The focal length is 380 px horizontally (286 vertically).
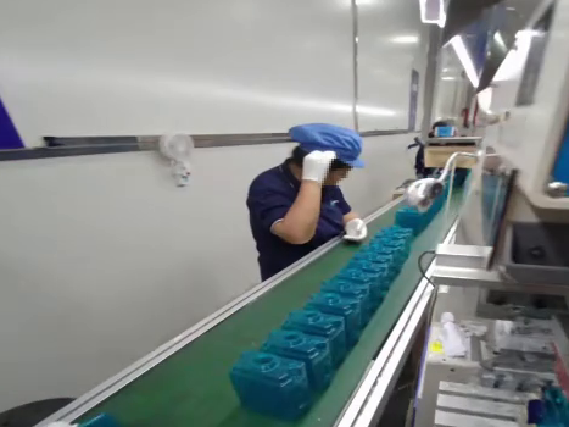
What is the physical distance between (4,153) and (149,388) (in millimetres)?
1212

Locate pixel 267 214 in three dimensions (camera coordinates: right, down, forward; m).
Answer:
(-0.049, 0.013, 1.299)

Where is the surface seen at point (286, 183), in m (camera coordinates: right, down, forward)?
(0.015, -0.124, 1.364)

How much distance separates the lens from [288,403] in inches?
18.55

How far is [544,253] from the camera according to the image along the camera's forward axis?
0.714ft

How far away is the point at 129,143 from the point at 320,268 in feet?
3.697

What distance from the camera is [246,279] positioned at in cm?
222.7

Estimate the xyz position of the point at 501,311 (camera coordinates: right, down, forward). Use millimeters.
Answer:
(280, 163, 428)

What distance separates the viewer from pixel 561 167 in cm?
16.5

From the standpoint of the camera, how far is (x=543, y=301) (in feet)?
1.172

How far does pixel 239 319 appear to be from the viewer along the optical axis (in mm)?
839

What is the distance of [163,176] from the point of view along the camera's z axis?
182.4 centimetres

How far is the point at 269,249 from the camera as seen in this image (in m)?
1.456

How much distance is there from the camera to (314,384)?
503 millimetres
